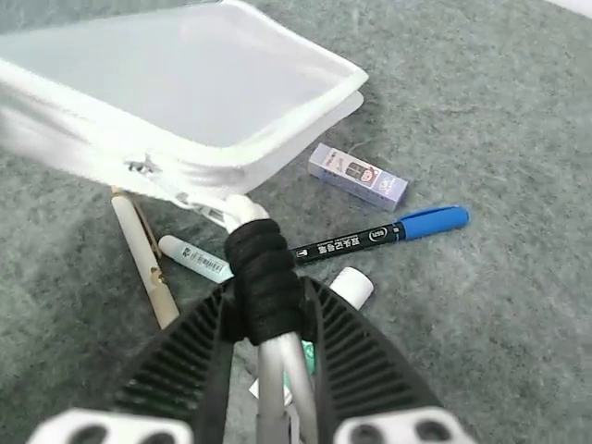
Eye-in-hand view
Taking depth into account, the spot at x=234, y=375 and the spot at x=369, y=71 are 24.8 centimeters apart.
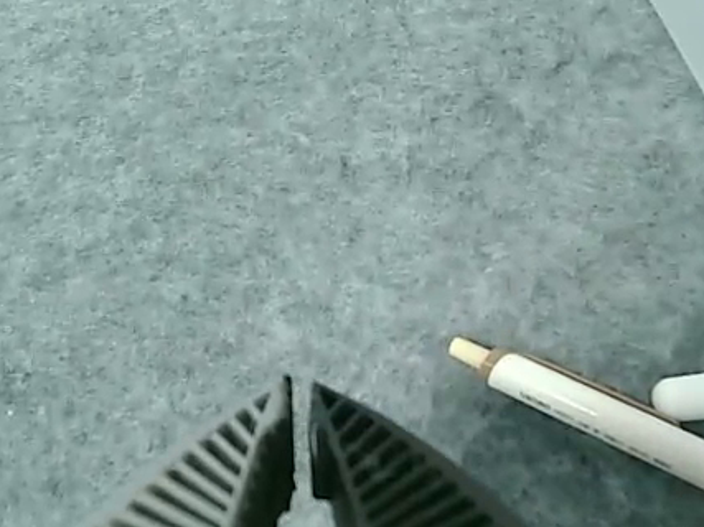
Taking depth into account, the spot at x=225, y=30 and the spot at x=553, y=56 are 13.1 centimeters apart.
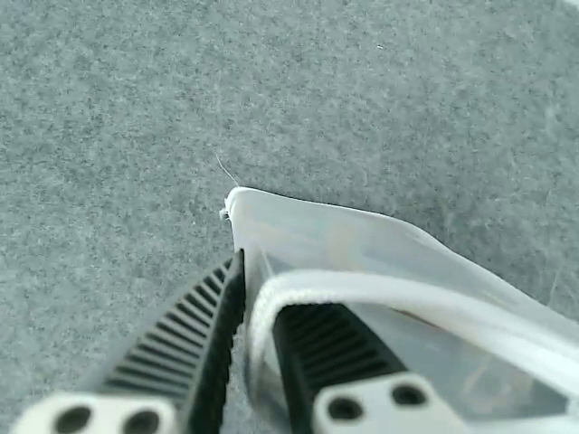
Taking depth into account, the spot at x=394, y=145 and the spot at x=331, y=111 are 6.0 centimeters apart.
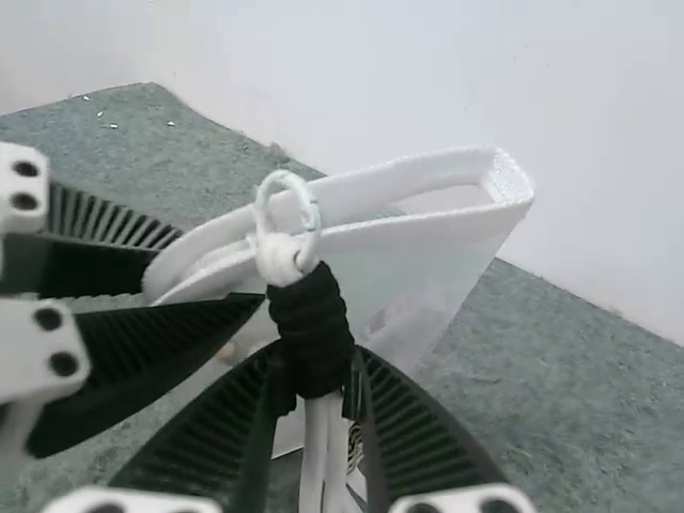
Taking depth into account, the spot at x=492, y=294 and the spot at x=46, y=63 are 84.1 centimeters apart.
